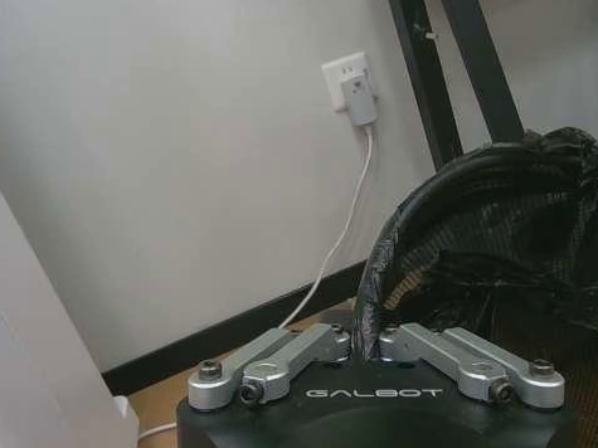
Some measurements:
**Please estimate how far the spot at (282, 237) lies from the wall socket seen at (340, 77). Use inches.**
~12.2 inches.

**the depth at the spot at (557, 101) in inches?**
~38.6 inches.

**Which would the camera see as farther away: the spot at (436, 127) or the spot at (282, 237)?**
The spot at (282, 237).

